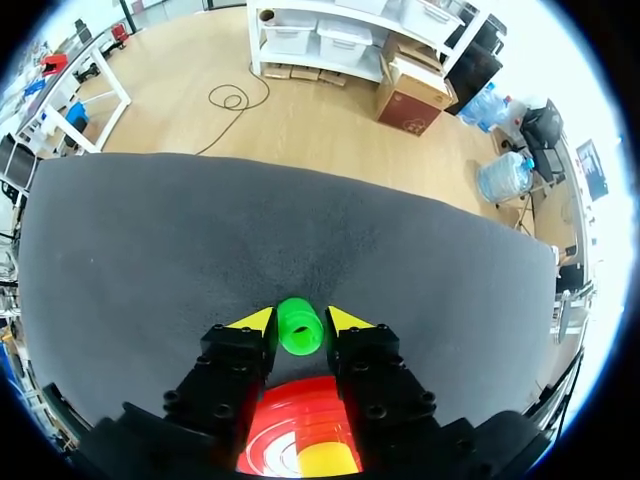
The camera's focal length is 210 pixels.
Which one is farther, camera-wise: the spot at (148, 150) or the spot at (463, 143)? spot at (463, 143)
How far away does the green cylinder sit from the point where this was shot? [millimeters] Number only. 95
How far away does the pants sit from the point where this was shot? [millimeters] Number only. No pants in this image
